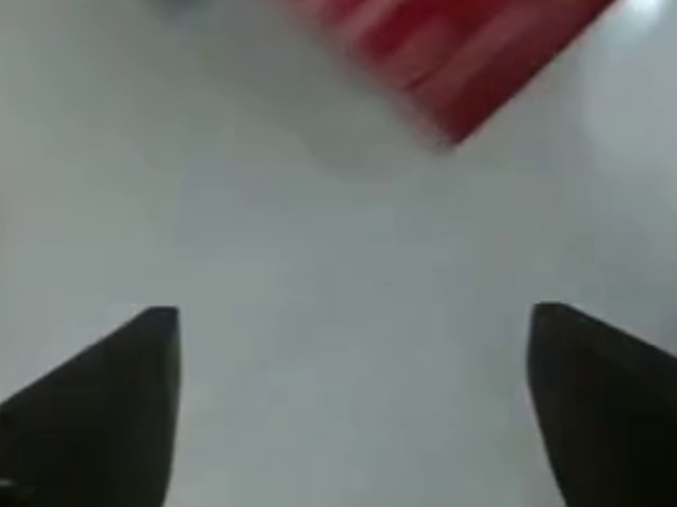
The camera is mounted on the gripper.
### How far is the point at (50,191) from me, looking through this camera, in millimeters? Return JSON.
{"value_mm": 138}

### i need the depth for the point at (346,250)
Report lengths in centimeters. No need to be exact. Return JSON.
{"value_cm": 15}

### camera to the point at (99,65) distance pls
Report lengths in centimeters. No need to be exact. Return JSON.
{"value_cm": 13}

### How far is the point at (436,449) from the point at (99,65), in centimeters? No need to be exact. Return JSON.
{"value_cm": 10}

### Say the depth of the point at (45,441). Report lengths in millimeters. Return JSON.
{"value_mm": 67}

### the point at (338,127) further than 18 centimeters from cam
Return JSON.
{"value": false}

